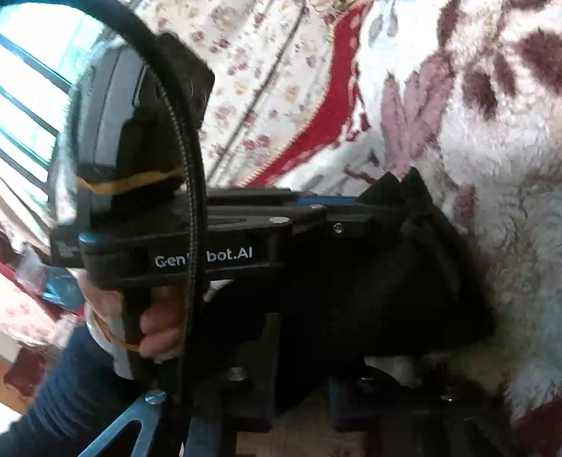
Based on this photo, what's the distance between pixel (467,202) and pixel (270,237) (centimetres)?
7.3
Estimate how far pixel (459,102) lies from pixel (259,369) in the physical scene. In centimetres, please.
12.2
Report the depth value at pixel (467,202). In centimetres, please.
7.9
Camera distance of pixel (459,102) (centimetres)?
7.6
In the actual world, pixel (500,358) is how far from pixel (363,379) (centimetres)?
4.8
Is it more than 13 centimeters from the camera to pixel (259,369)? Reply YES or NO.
NO
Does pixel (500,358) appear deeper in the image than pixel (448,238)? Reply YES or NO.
NO
